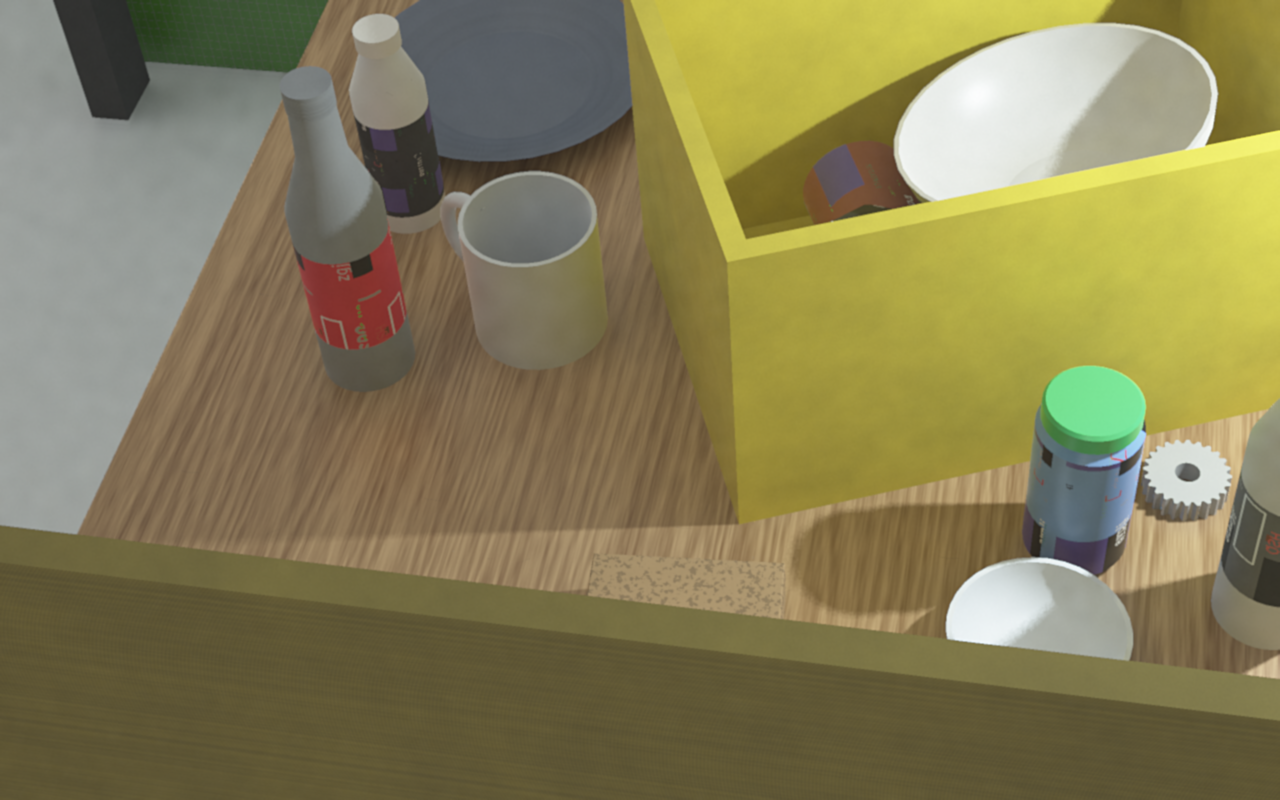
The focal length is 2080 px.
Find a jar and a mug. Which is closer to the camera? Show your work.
Jar: pixel (1084, 468), depth ≈ 113.1 cm
Mug: pixel (538, 295), depth ≈ 129.7 cm
Depths: 113.1 < 129.7
Closer: jar
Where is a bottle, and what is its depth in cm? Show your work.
Location: (395, 126)
Edges: (357, 131), (430, 116)
Size in the image = √((430 - 357)² + (131 - 116)²) = 75 px
Real size ≈ 5.0 cm
Distance from the camera = focal length · real size / size in the image = 2080 · 5.0 / 75 = 138.7 cm
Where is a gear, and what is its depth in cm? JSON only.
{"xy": [1180, 492], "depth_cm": 122.6}
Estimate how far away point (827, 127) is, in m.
1.369
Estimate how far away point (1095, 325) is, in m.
1.190
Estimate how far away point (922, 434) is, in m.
1.227
